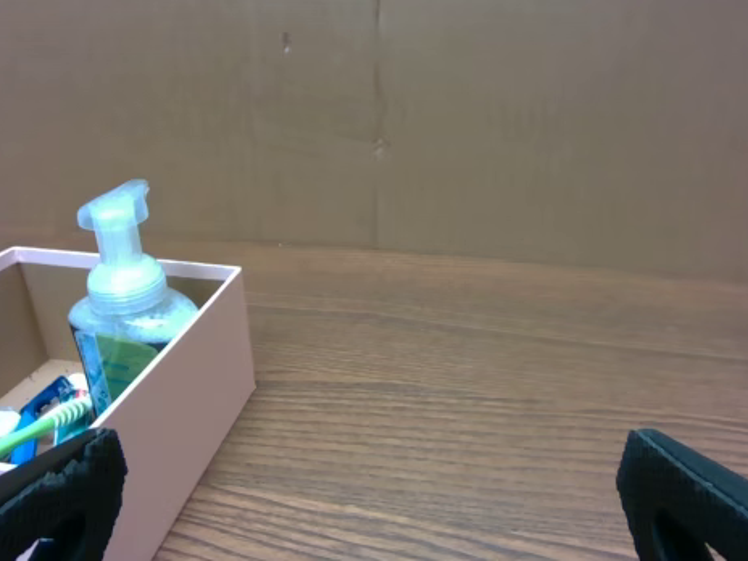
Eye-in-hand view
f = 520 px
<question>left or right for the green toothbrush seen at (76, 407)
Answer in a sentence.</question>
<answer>From the hand's current position, the green toothbrush seen at (76, 407) is to the left.</answer>
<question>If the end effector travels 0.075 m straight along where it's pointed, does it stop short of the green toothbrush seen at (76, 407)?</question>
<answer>Yes.</answer>
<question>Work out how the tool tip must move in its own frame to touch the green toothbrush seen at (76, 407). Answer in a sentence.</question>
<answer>The gripper should go 0.182 m left, 0.143 m down and 0.187 m forward.</answer>
